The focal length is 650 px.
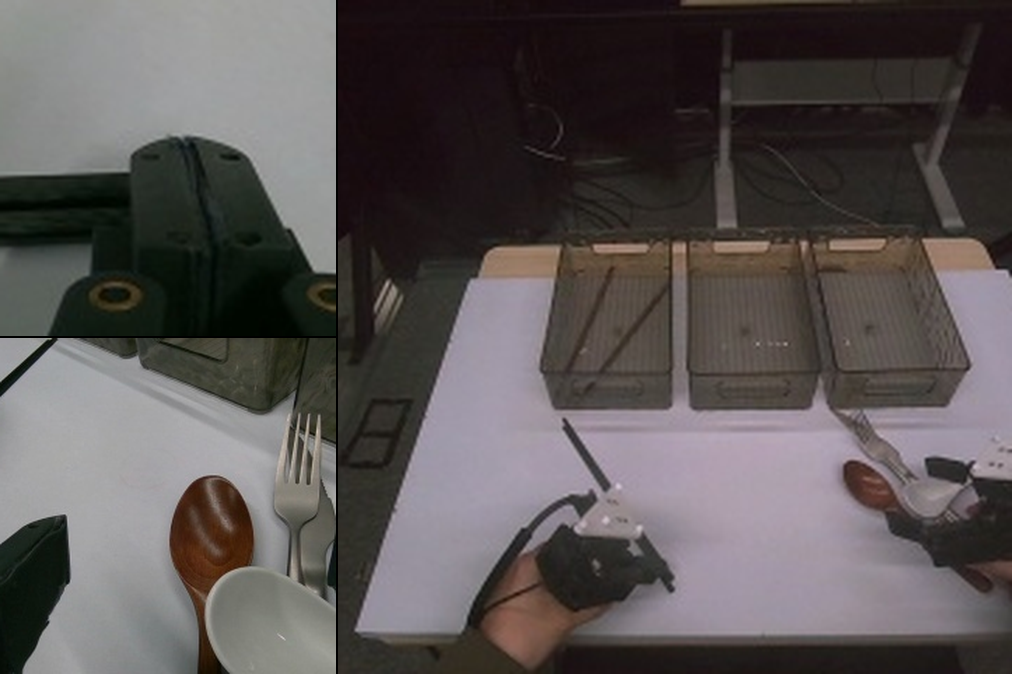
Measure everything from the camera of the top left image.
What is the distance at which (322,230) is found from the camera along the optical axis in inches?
5.26

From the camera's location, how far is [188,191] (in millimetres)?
88

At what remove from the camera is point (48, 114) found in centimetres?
12.9

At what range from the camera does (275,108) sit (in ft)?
0.463

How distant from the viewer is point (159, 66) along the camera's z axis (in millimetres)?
139

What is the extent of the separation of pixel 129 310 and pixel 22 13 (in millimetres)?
88

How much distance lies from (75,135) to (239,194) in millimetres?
52

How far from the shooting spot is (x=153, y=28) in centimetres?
14.2

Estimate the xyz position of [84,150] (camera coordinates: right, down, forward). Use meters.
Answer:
(-0.017, -0.004, 0.128)

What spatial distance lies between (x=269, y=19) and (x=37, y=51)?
0.054 m

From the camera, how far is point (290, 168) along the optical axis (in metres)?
0.137

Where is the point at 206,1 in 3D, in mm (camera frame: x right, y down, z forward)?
(9, -38, 147)

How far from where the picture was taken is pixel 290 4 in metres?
0.151

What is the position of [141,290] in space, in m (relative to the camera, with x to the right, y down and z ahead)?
(-0.003, 0.013, 0.071)

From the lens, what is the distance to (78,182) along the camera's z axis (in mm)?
123

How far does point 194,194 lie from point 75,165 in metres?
0.045
